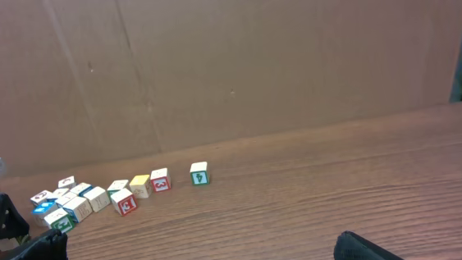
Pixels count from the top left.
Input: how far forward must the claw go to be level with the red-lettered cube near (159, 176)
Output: approx. 34 cm
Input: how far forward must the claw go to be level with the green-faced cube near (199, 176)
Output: approx. 34 cm
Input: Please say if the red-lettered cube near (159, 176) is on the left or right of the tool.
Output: left
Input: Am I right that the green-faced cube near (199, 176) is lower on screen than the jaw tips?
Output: no
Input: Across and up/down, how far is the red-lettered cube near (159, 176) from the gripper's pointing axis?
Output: left by 9 cm, down by 18 cm
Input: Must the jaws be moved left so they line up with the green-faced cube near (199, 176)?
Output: yes
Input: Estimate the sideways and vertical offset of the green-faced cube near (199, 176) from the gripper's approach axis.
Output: left by 2 cm, down by 18 cm
